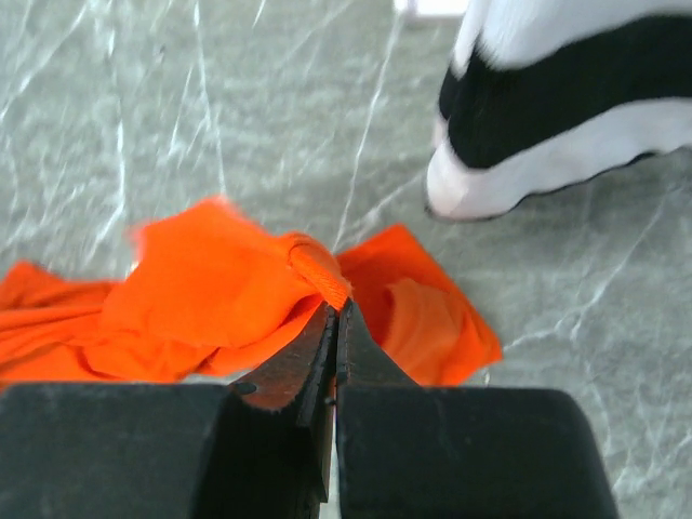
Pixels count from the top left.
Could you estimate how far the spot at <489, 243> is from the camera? Approximately 0.405 meters.
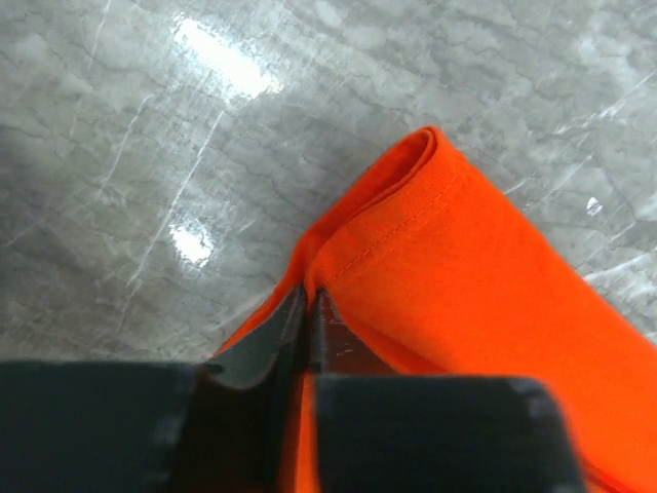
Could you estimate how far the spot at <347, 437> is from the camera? Approximately 0.030 meters.
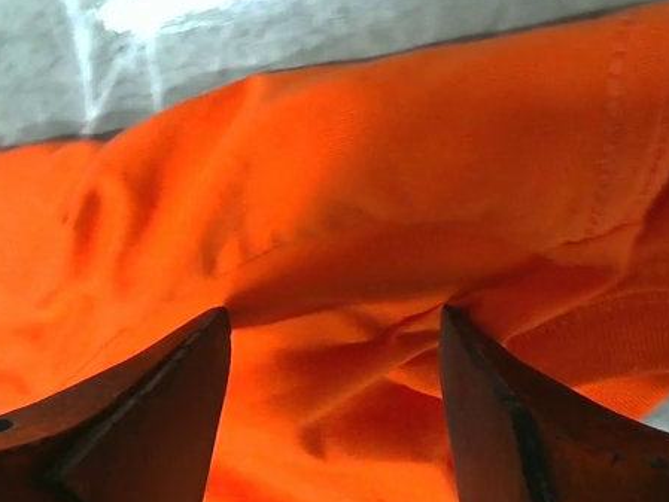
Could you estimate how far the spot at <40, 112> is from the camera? Approximately 0.159 meters.
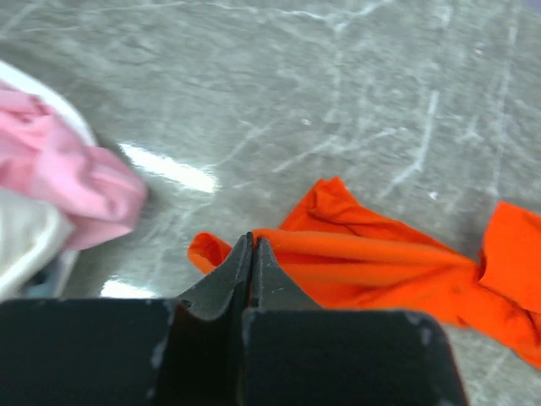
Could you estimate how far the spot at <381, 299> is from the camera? Approximately 0.307 meters.
